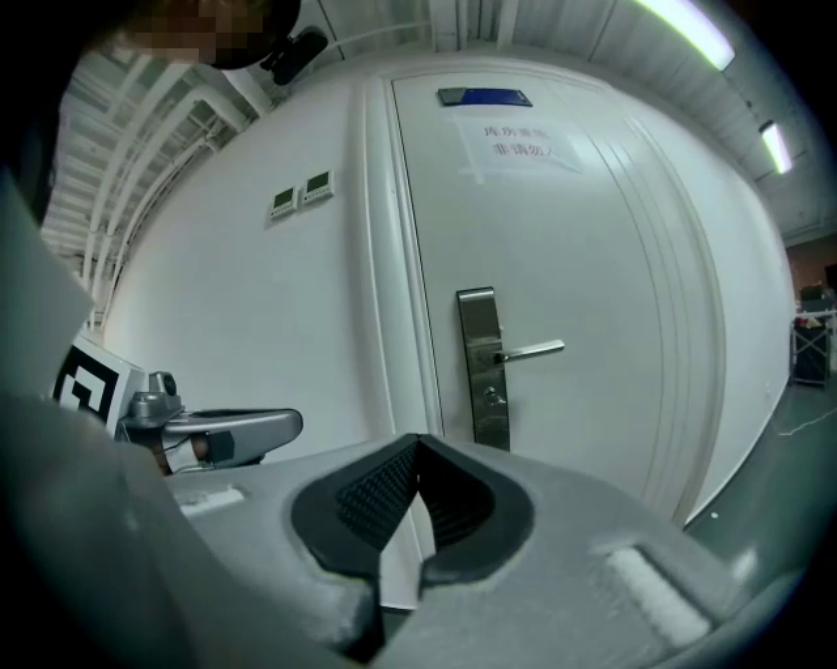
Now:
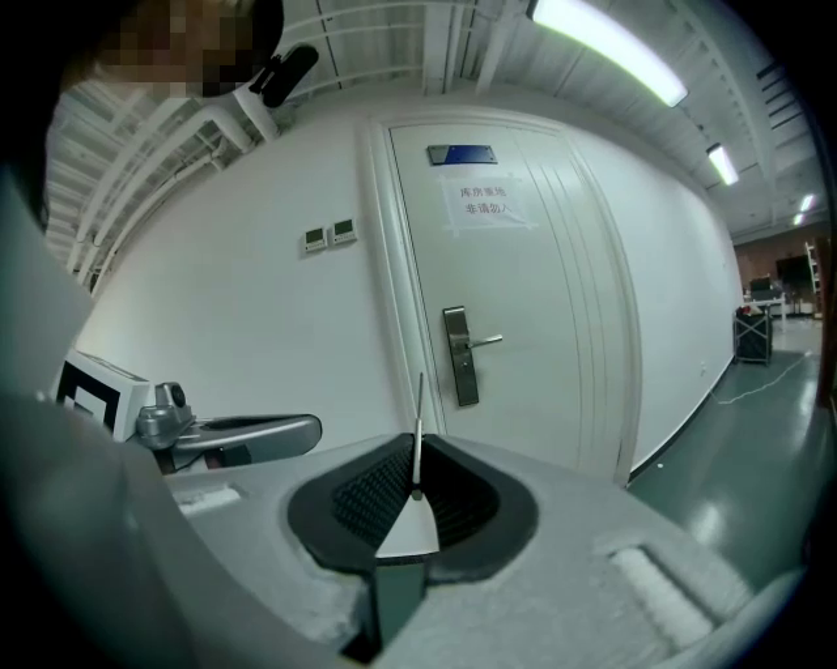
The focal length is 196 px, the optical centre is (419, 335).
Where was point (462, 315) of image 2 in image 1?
[490, 302]
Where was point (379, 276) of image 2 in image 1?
[357, 240]
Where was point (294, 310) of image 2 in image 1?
[252, 294]
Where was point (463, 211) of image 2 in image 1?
[489, 151]
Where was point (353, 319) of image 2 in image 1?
[316, 305]
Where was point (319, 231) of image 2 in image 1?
[290, 192]
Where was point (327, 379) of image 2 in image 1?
[282, 391]
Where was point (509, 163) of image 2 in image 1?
[547, 109]
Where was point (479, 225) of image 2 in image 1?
[513, 169]
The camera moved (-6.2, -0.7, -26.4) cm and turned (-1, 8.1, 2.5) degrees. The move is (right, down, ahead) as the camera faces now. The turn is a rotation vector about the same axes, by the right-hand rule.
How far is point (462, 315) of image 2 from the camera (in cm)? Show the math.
In image 1: (490, 302)
Lens distortion: small
Corrected for the turn = (490, 302) rotated by (1, -8.1, -2.5) degrees = (459, 297)
Parallax in y = 297 - 315 = -18 px
Pixels from centre = 297 - 335 = -38 px
Depth = (focal length * move down - pixels from centre * move ahead) / parallax = (196 * (-0.7) - (-38) * (-26.4)) / (-18) = (-137.2 - 1003.2) / (-18) = -1140.4 / (-18) = 63.4 cm
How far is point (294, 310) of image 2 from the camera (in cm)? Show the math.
In image 1: (252, 294)
Lens distortion: too large to triangulate
Depth: about 61.4 cm
